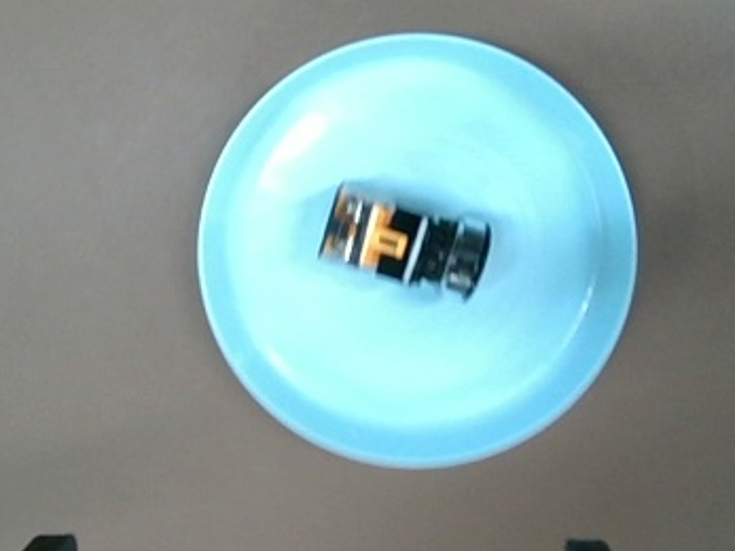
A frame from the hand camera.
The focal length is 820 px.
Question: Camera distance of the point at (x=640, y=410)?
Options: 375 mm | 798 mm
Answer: 375 mm

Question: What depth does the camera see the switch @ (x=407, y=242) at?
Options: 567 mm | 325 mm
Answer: 325 mm

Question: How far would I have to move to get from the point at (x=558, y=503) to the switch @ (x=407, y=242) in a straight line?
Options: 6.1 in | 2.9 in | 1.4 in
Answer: 6.1 in

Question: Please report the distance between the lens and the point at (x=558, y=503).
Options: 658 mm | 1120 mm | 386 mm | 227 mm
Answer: 386 mm

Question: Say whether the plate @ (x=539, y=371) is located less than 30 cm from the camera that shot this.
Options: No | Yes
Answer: No

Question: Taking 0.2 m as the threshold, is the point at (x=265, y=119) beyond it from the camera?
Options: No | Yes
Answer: Yes

